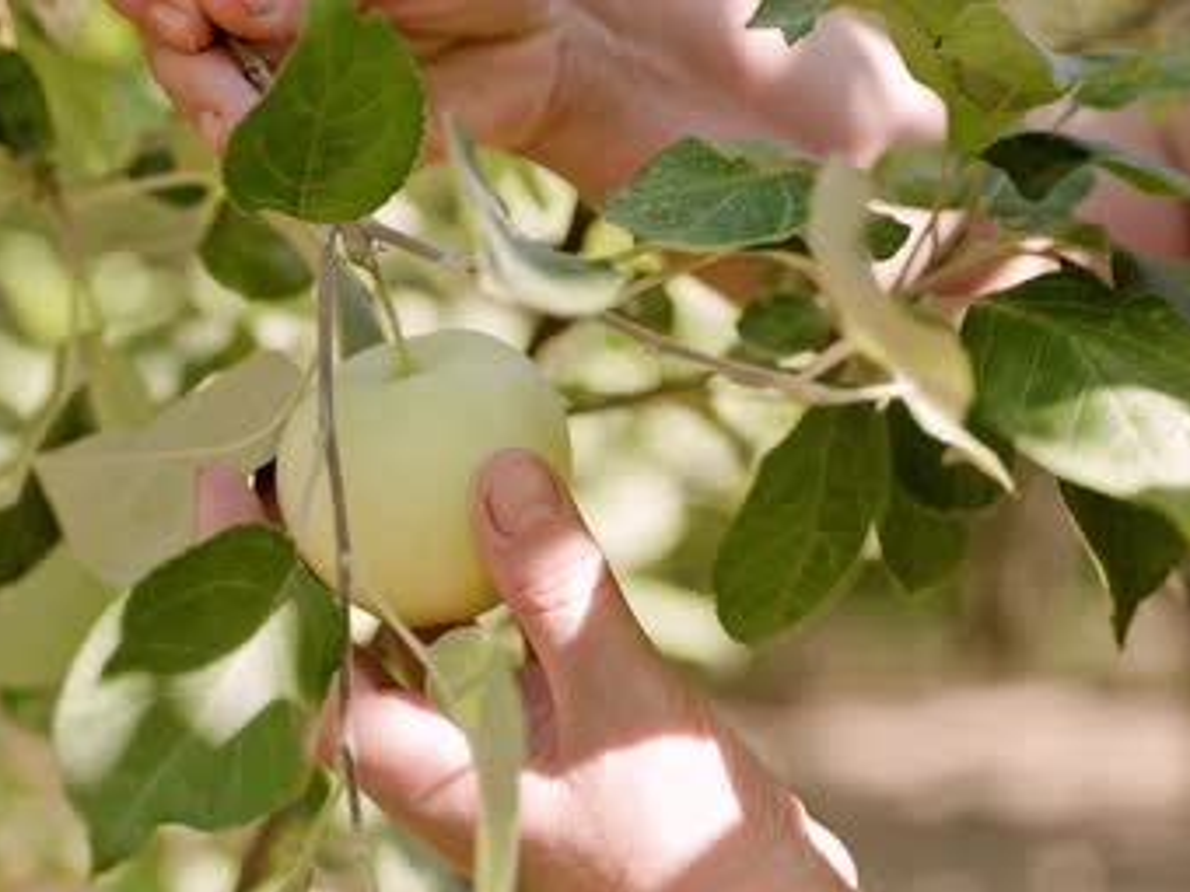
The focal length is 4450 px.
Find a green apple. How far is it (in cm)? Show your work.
Location: (414, 466)
Opposite edges: (334, 585), (491, 337)
Apparent span = √((491 - 334)² + (585 - 337)²) = 294 px
Actual span ≈ 6.8 cm
Distance from the camera = focal length · actual span / apparent span = 4450 · 6.8 / 294 = 102.9 cm
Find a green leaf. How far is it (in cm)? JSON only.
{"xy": [495, 767], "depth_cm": 89.9}
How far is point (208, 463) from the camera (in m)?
1.054
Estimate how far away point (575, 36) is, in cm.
127.3
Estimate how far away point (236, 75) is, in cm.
114.6
